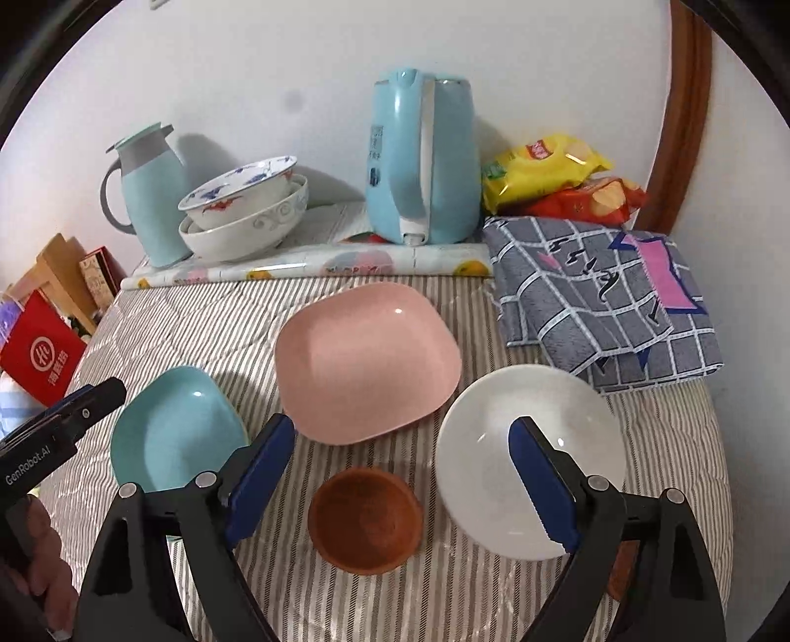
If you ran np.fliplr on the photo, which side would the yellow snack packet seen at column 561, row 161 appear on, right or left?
Left.
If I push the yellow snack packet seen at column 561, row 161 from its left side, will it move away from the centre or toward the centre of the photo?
Away from the centre.
